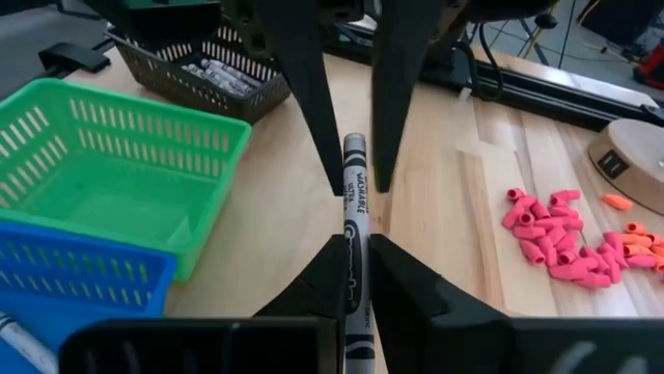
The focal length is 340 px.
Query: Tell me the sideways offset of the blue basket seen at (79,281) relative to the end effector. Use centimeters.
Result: 14.5 centimetres left
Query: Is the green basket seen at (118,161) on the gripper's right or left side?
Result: Left
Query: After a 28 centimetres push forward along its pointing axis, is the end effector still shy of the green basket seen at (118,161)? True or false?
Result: False
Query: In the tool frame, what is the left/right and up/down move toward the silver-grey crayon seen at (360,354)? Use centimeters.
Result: 0.2 centimetres left and 1.8 centimetres down
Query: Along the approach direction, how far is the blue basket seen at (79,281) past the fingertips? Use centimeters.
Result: Approx. 5.4 centimetres
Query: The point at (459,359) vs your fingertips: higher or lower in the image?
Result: Lower
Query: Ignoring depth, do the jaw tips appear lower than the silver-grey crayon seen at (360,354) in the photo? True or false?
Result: False
